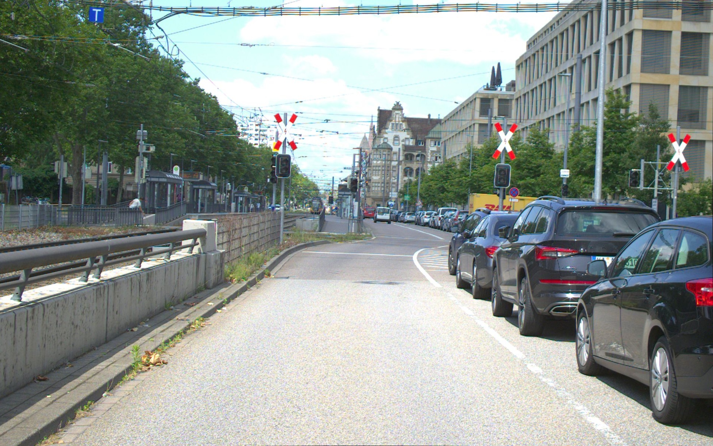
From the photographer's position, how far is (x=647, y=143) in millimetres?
56819

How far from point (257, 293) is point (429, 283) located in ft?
17.4

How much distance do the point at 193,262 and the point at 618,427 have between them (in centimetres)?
964

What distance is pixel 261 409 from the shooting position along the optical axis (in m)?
9.16

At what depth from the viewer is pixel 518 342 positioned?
14206 mm

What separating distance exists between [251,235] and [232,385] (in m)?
17.1

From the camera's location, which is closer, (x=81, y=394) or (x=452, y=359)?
(x=81, y=394)

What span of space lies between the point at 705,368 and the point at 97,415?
406 cm

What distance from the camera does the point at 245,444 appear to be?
7.85 meters

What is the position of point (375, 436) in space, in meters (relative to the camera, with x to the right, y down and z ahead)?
(0.14, 1.40, 8.25)

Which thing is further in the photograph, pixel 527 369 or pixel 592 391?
pixel 527 369

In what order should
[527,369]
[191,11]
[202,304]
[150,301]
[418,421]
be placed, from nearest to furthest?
1. [418,421]
2. [527,369]
3. [150,301]
4. [202,304]
5. [191,11]

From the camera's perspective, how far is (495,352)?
43.5ft

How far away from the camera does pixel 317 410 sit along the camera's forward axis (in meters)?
9.22

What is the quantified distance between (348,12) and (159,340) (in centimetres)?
2122

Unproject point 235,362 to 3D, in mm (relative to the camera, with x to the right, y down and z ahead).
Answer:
(-1093, 1324, 11769)

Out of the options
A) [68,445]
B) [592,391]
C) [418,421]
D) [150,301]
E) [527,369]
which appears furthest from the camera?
[150,301]

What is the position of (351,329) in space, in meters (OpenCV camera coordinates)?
(-0.03, 1.32, 15.16)

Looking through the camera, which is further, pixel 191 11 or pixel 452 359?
pixel 191 11

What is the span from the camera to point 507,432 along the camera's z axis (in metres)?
8.48

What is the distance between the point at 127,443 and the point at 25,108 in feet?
244

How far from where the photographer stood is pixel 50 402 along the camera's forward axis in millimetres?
8637

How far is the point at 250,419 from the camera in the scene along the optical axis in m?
8.80
